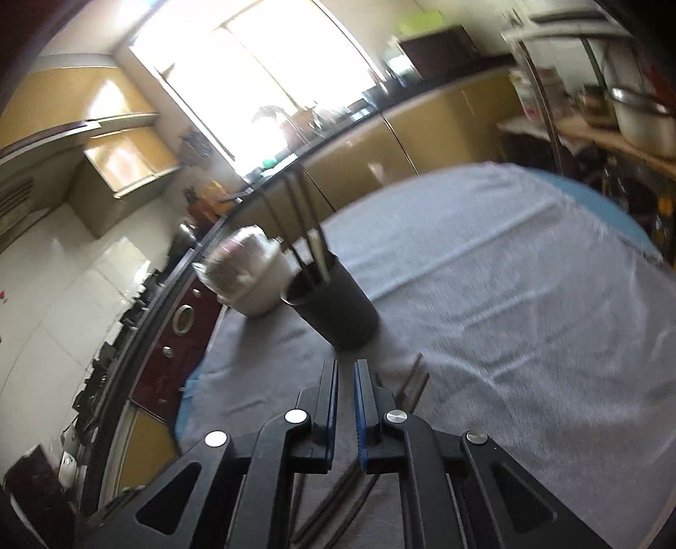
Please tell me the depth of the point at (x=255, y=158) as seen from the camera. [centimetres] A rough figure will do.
151 cm
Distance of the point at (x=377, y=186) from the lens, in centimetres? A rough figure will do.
110 cm
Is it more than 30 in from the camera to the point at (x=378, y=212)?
nope
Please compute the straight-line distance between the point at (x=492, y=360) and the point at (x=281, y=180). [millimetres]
1103 mm
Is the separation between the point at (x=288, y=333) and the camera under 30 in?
yep
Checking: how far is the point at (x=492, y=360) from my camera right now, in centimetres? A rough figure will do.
21 cm
